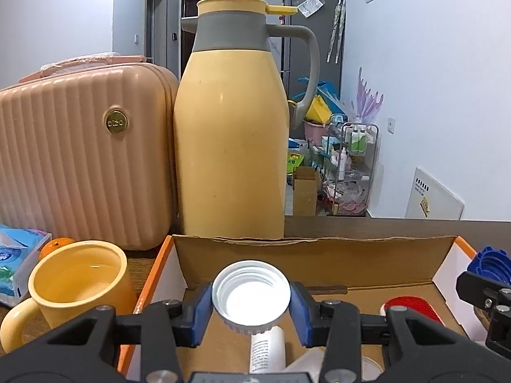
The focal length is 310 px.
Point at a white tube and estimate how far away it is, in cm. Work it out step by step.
Location: (268, 350)
Edge pixels: (250, 350), (285, 348)
Apparent size = sqrt((285 - 250)^2 + (350 - 348)^2) = 35 px
Actual size ≈ 2.7 cm
Depth = focal length * actual size / apparent size = 310 * 2.7 / 35 = 23.9 cm
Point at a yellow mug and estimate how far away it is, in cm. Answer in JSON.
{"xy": [80, 289], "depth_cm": 26.4}
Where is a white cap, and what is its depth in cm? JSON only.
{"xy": [252, 295], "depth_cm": 15.0}
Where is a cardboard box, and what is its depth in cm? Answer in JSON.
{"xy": [311, 256], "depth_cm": 31.0}
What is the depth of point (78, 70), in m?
0.306
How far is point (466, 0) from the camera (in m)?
0.736
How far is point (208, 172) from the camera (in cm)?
33.0
